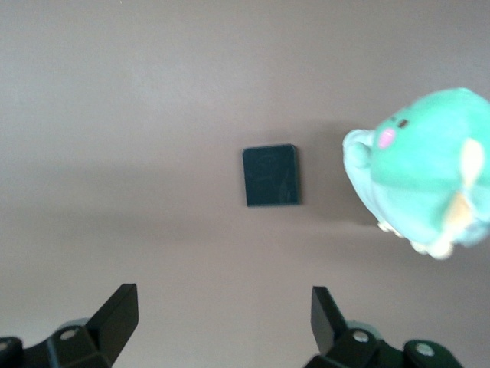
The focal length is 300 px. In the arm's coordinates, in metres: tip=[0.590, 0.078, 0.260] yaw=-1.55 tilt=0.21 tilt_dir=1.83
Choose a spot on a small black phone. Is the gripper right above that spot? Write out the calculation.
Small black phone: pixel (272, 175)
Where the gripper would land: (275, 198)
Offset right in the image ≈ -0.004 m
Offset up in the image ≈ 0.032 m
Image right, in the arm's axes = (cos(yaw), sin(yaw)) = (cos(-1.55), sin(-1.55)) = (0.021, -1.000)
Image up, in the arm's axes = (-sin(yaw), cos(yaw)) = (1.000, 0.021)
Move = offset right × image right + offset up × image up = -0.004 × (0.021, -1.000) + 0.032 × (1.000, 0.021) = (0.032, 0.005) m
Goal = tip + move = (0.590, 0.078) + (0.032, 0.005) = (0.622, 0.083) m
Length of the move = √(0.032² + 0.005²) = 0.032 m
Lined up (within 0.02 m)? 0.032 ≥ 0.02, so no
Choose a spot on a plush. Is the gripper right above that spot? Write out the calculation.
Plush: pixel (421, 176)
Where the gripper would land: (275, 198)
Offset right in the image ≈ 0.125 m
Offset up in the image ≈ 0.054 m
Image right, in the arm's axes = (cos(yaw), sin(yaw)) = (cos(-1.55), sin(-1.55)) = (0.021, -1.000)
Image up, in the arm's axes = (-sin(yaw), cos(yaw)) = (1.000, 0.021)
Move = offset right × image right + offset up × image up = 0.125 × (0.021, -1.000) + 0.054 × (1.000, 0.021) = (0.057, -0.124) m
Goal = tip + move = (0.590, 0.078) + (0.057, -0.124) = (0.647, -0.046) m
Length of the move = √(0.057² + (-0.124)²) = 0.136 m
Lined up (within 0.02 m)? 0.136 ≥ 0.02, so no
